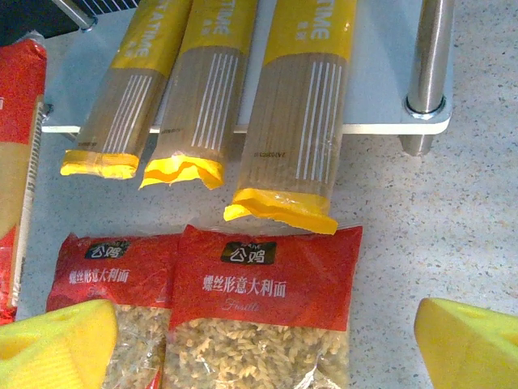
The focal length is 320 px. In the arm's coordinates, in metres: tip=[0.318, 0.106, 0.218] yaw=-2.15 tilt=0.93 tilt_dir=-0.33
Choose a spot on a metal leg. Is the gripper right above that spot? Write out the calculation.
Metal leg: at (425, 99)
Spot straight below the gripper: (334, 332)
Offset right in the picture ≈ 0.089 m
Offset up in the picture ≈ 0.156 m
Picture right, in the arm's axes = (cos(yaw), sin(yaw)) = (cos(-2.15), sin(-2.15)) = (-0.547, -0.837)
Picture up, in the arm's axes = (-sin(yaw), cos(yaw)) = (0.837, -0.547)
Move = offset right · picture right + offset up · picture up = 0.089 · (-0.547, -0.837) + 0.156 · (0.837, -0.547) = (0.082, -0.160) m
Target = tip + move = (0.318, 0.106) + (0.082, -0.160) = (0.400, -0.054) m
Distance to move = √(0.082² + (-0.160)²) = 0.180 m
Lined up (within 0.02 m)? 0.180 ≥ 0.02, so no
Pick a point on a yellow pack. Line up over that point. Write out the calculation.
Yellow pack: at (200, 117)
Spot straight below the gripper: (334, 332)
Offset right in the picture ≈ -0.094 m
Offset up in the picture ≈ 0.179 m
Picture right, in the arm's axes = (cos(yaw), sin(yaw)) = (cos(-2.15), sin(-2.15)) = (-0.547, -0.837)
Picture up, in the arm's axes = (-sin(yaw), cos(yaw)) = (0.837, -0.547)
Move = offset right · picture right + offset up · picture up = -0.094 · (-0.547, -0.837) + 0.179 · (0.837, -0.547) = (0.201, -0.019) m
Target = tip + move = (0.318, 0.106) + (0.201, -0.019) = (0.519, 0.087) m
Distance to move = √(0.201² + (-0.019)²) = 0.202 m
Lined up to begin with (within 0.02 m)? 0.202 ≥ 0.02, so no
